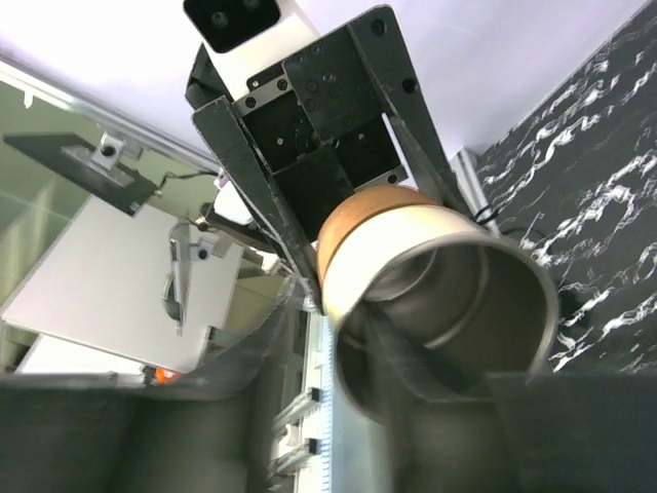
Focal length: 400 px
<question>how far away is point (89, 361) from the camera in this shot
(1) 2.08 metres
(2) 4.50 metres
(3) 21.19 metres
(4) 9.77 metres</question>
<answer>(1)</answer>
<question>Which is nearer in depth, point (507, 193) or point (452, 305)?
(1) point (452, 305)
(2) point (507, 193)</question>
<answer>(1)</answer>
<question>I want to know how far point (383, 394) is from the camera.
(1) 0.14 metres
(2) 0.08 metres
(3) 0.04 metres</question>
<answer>(2)</answer>
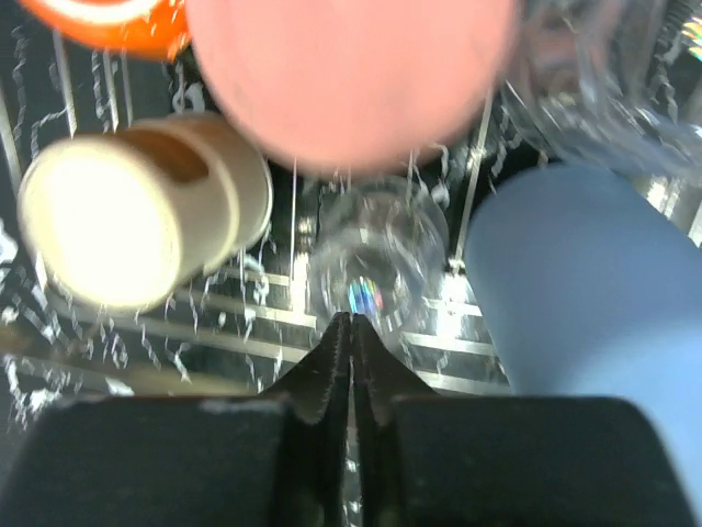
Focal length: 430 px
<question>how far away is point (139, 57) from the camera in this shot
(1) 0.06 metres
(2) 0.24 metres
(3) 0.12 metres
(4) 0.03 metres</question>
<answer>(2)</answer>
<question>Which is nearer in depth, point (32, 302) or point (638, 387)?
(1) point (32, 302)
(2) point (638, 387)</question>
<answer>(2)</answer>
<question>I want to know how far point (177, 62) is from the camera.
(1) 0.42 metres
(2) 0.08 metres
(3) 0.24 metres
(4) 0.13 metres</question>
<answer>(3)</answer>
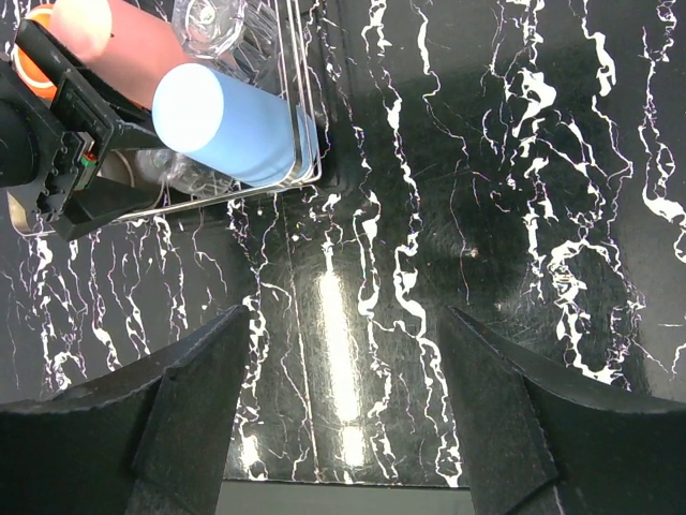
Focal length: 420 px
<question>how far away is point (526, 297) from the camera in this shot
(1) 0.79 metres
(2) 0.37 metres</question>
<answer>(2)</answer>
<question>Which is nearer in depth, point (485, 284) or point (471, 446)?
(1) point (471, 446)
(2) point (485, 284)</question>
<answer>(1)</answer>
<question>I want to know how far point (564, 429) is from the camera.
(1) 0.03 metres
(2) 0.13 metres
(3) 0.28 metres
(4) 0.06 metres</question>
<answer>(4)</answer>
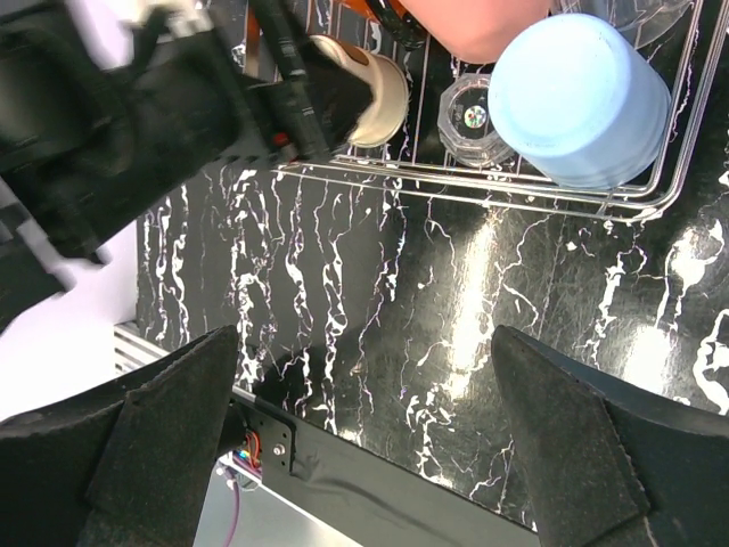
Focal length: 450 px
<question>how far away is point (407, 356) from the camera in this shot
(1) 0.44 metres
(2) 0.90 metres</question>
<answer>(1)</answer>
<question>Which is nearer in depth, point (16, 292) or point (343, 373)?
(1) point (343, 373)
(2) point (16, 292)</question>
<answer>(2)</answer>
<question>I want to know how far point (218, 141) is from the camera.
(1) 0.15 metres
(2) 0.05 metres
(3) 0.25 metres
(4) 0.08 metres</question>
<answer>(3)</answer>
